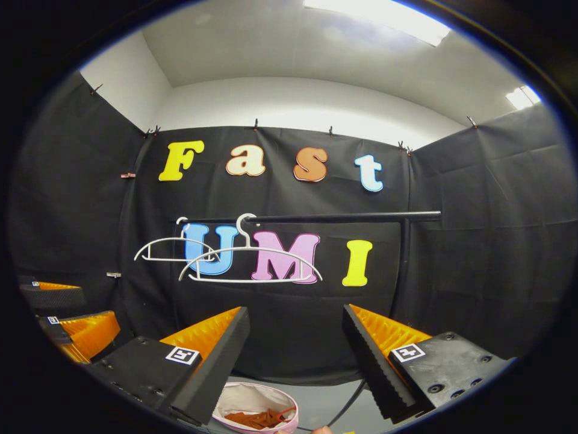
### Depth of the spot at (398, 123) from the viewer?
It's roughly 148.3 centimeters from the lens.

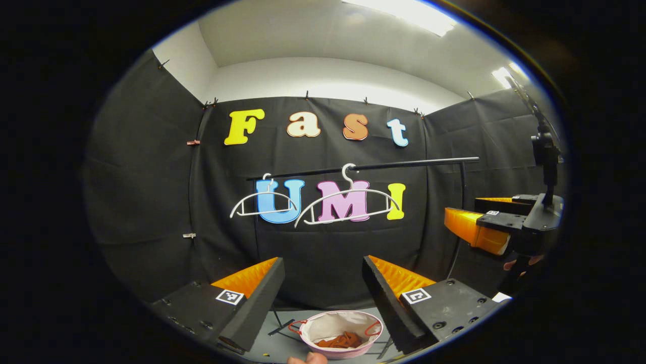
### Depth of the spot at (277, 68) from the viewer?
It's roughly 130.7 centimeters from the lens.

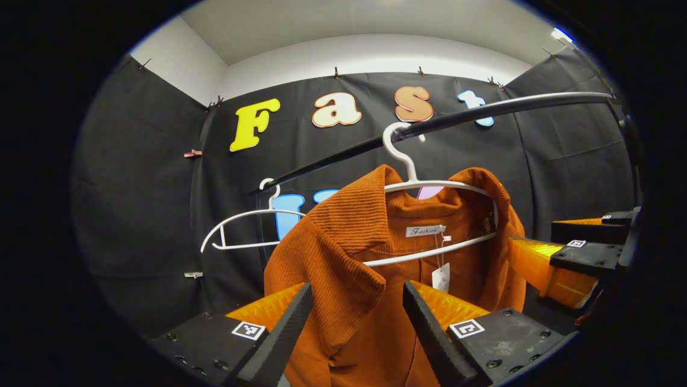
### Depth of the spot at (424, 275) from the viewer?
It's roughly 23.4 centimeters from the lens.

